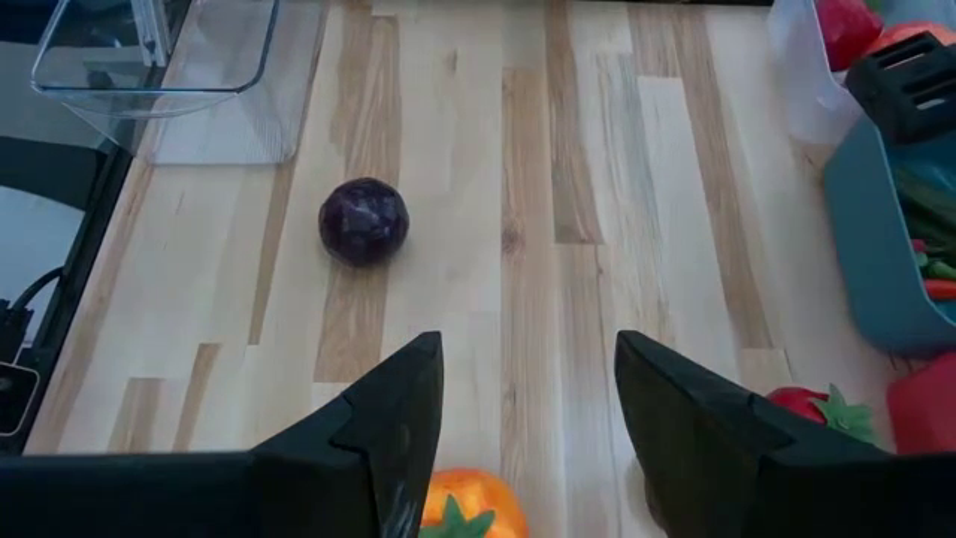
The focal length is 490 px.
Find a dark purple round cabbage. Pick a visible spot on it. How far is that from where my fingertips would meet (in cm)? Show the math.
Where the fingertips would meet: at (531, 354), depth ~ 10.9 cm
Dark purple round cabbage: at (363, 215), depth ~ 33.8 cm
Ahead = object depth - fingertip depth = 33.8 - 10.9 = 22.9 cm
Right of the fingertips ~ -9.4 cm
Down from the fingertips ~ -5.7 cm
Distance = sqrt(ahead**2 + right**2 + down**2) = sqrt(22.9**2 + (-9.4)**2 + (-5.7)**2) = 25.4 cm
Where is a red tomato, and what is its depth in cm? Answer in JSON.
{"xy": [801, 398], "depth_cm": 29.2}
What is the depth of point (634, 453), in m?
0.328
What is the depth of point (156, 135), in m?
0.370
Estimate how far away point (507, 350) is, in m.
0.355
